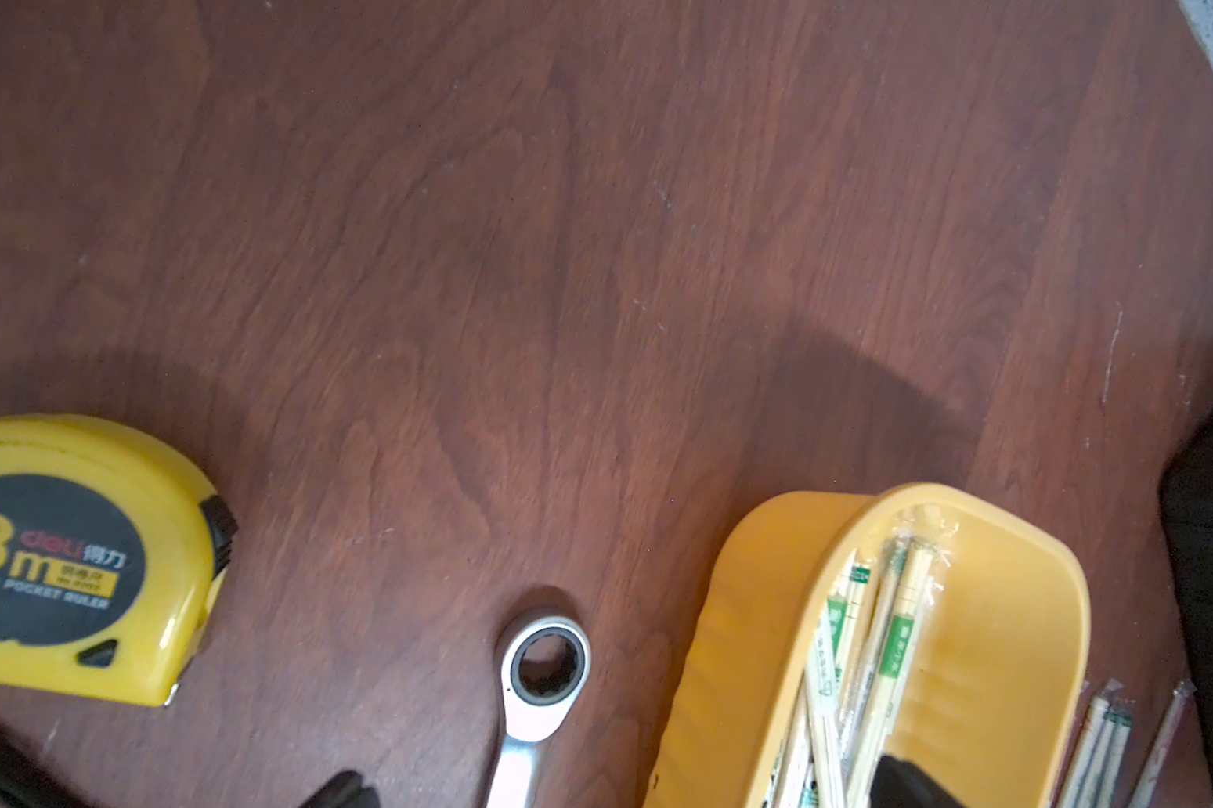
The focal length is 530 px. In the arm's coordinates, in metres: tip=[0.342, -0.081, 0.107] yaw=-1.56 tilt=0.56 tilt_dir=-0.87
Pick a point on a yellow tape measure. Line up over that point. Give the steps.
Yellow tape measure: at (59, 530)
Going straight down, the gripper lands at: (513, 603)
Error right in the image ~ -0.099 m
Error up in the image ~ 0.038 m
Image right, in the arm's axes = (cos(yaw), sin(yaw)) = (cos(-1.56), sin(-1.56)) = (0.011, -1.000)
Image up, in the arm's axes = (-sin(yaw), cos(yaw)) = (1.000, 0.011)
Move = error right * image right + error up * image up = -0.099 * (0.011, -1.000) + 0.038 * (1.000, 0.011) = (0.037, 0.099) m
Target = tip + move = (0.342, -0.081) + (0.037, 0.099) = (0.379, 0.018) m
Distance to move = sqrt(0.037**2 + 0.099**2) = 0.106 m
Lined up already (within 0.02 m)? 0.106 >= 0.02, so no
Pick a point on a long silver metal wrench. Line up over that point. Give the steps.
Long silver metal wrench: at (544, 660)
Going straight down, the gripper lands at: (513, 603)
Error right in the image ~ 0.010 m
Error up in the image ~ -0.021 m
Image right, in the arm's axes = (cos(yaw), sin(yaw)) = (cos(-1.56), sin(-1.56)) = (0.011, -1.000)
Image up, in the arm's axes = (-sin(yaw), cos(yaw)) = (1.000, 0.011)
Move = error right * image right + error up * image up = 0.010 * (0.011, -1.000) + (-0.021) * (1.000, 0.011) = (-0.021, -0.010) m
Target = tip + move = (0.342, -0.081) + (-0.021, -0.010) = (0.321, -0.091) m
Distance to move = sqrt((-0.021)**2 + (-0.010)**2) = 0.023 m
Lined up already (within 0.02 m)? 0.023 >= 0.02, so no
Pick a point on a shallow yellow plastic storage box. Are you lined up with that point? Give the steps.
Shallow yellow plastic storage box: at (994, 690)
Going straight down, the gripper lands at: (513, 603)
Error right in the image ~ 0.207 m
Error up in the image ~ -0.058 m
Image right, in the arm's axes = (cos(yaw), sin(yaw)) = (cos(-1.56), sin(-1.56)) = (0.011, -1.000)
Image up, in the arm's axes = (-sin(yaw), cos(yaw)) = (1.000, 0.011)
Move = error right * image right + error up * image up = 0.207 * (0.011, -1.000) + (-0.058) * (1.000, 0.011) = (-0.056, -0.208) m
Target = tip + move = (0.342, -0.081) + (-0.056, -0.208) = (0.286, -0.289) m
Distance to move = sqrt((-0.056)**2 + (-0.208)**2) = 0.215 m
Lined up (within 0.02 m)? 0.215 >= 0.02, so no
